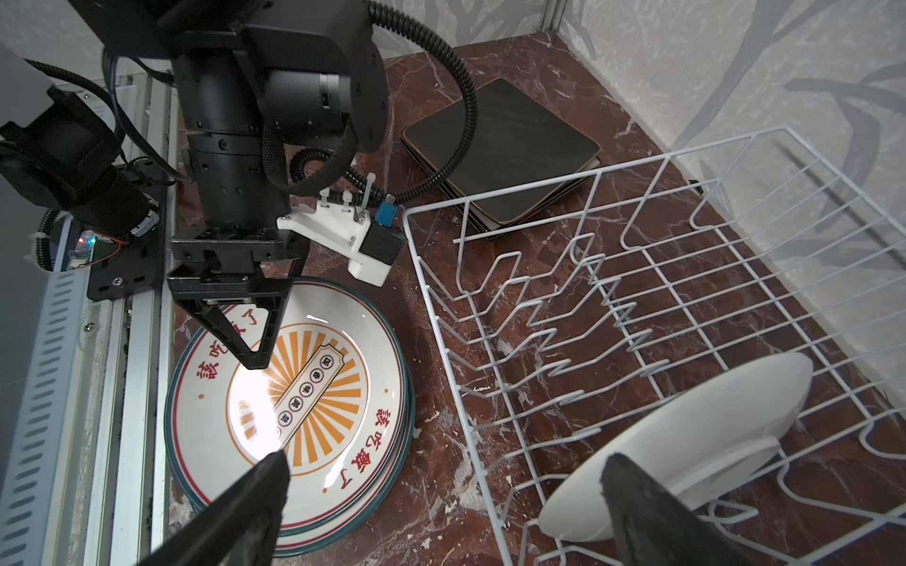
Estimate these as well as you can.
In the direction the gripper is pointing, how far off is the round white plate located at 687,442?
Something like 46 mm.
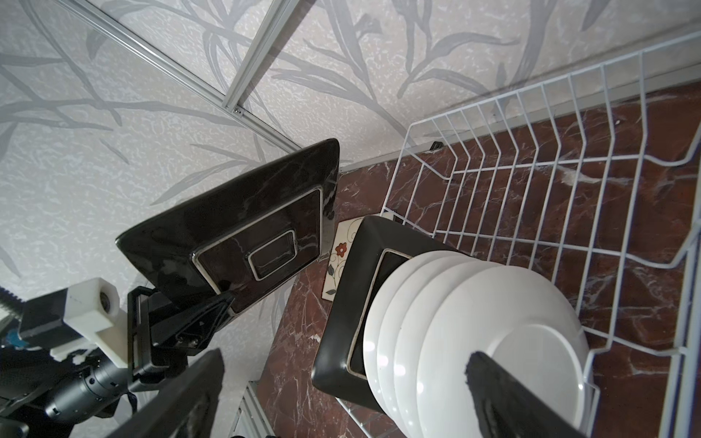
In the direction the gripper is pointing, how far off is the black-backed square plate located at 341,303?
Something like 154 mm.
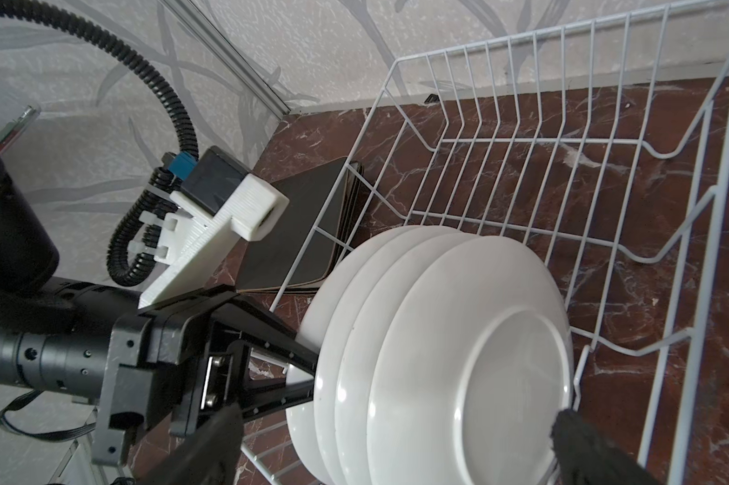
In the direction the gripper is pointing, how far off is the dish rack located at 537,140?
Something like 343 mm.
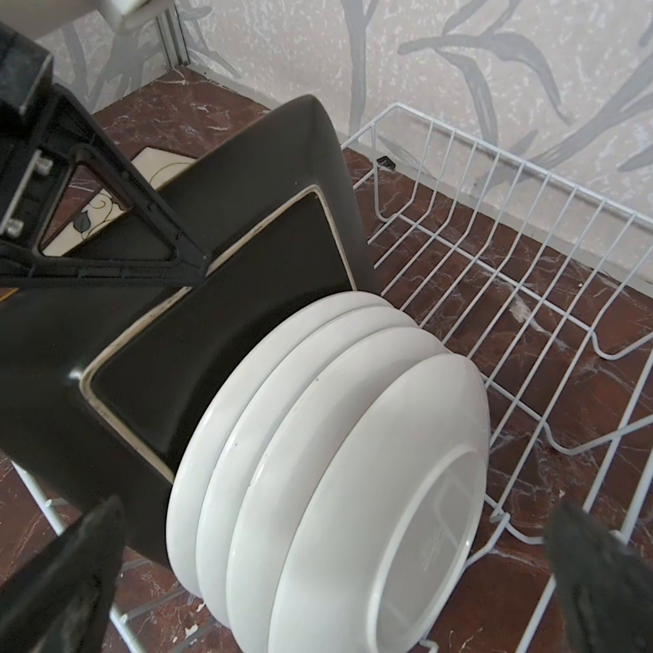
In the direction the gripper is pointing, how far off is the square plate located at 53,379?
Something like 65 mm.
